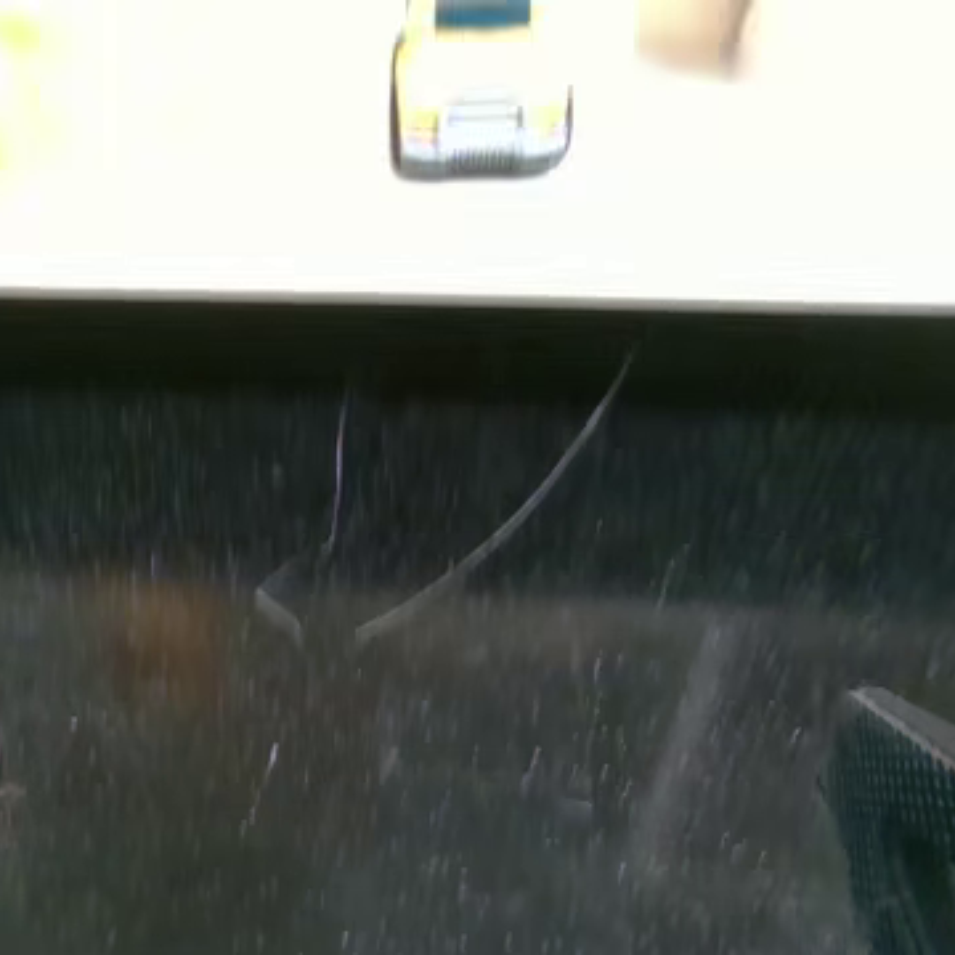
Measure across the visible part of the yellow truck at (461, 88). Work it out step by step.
True size: about 5.9 cm
Edge pixels: (393, 88), (571, 88)
Size in the image = 571 - 393 = 178 px
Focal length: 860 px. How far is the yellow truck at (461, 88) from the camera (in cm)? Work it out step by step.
Distance from the camera = focal length * true size / size in the image = 860 * 5.9 / 178 = 28.5 cm
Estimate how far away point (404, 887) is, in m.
0.22
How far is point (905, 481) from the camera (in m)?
0.32
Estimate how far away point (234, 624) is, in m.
0.29
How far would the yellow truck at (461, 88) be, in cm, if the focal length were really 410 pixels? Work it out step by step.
Distance from the camera = focal length * true size / size in the image = 410 * 5.9 / 178 = 13.6 cm
